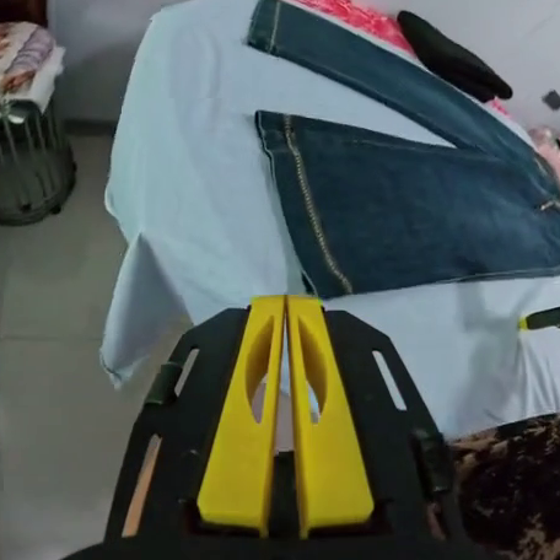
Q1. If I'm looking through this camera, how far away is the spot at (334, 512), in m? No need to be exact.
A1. About 0.06 m.

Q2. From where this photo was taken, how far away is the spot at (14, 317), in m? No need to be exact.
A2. Roughly 0.95 m from the viewpoint.

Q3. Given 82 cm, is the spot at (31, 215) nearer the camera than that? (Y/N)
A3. N

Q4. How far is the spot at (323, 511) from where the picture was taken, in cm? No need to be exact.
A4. Close to 6 cm.

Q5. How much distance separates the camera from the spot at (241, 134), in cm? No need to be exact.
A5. It's about 47 cm away.

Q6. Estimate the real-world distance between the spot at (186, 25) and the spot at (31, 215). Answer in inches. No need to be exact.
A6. About 36 in.

